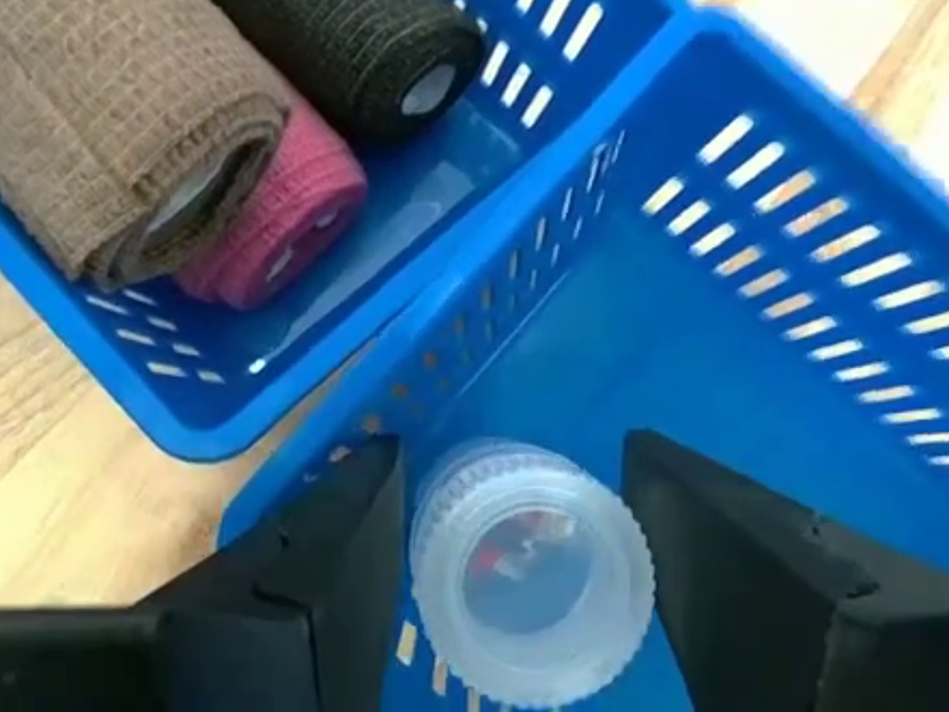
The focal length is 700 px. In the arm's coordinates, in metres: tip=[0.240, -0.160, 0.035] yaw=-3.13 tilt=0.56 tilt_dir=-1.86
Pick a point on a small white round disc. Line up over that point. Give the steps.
Small white round disc: at (526, 575)
Spot straight below the gripper: (515, 453)
Offset right in the picture: about 0.000 m
Offset up in the picture: about -0.017 m
Picture right, in the arm's axes = (cos(yaw), sin(yaw)) = (cos(-3.13), sin(-3.13)) = (-1.000, -0.012)
Picture up, in the arm's axes = (-sin(yaw), cos(yaw)) = (0.012, -1.000)
Move = offset right * picture right + offset up * picture up = 0.000 * (-1.000, -0.012) + (-0.017) * (0.012, -1.000) = (0.000, 0.017) m
Goal = tip + move = (0.240, -0.160) + (0.000, 0.017) = (0.240, -0.143) m
Distance to move = sqrt(0.000^2 + 0.017^2) = 0.017 m
Lined up already (within 0.02 m)? 0.017 < 0.02, so yes
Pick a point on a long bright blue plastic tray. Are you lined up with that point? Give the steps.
Long bright blue plastic tray: at (876, 347)
Spot straight below the gripper: (515, 453)
Offset right in the picture: about 0.094 m
Offset up in the picture: about 0.024 m
Picture right, in the arm's axes = (cos(yaw), sin(yaw)) = (cos(-3.13), sin(-3.13)) = (-1.000, -0.012)
Picture up, in the arm's axes = (-sin(yaw), cos(yaw)) = (0.012, -1.000)
Move = offset right * picture right + offset up * picture up = 0.094 * (-1.000, -0.012) + 0.024 * (0.012, -1.000) = (-0.094, -0.025) m
Goal = tip + move = (0.240, -0.160) + (-0.094, -0.025) = (0.146, -0.185) m
Distance to move = sqrt((-0.094)^2 + (-0.025)^2) = 0.097 m
Lined up (within 0.02 m)? 0.097 >= 0.02, so no
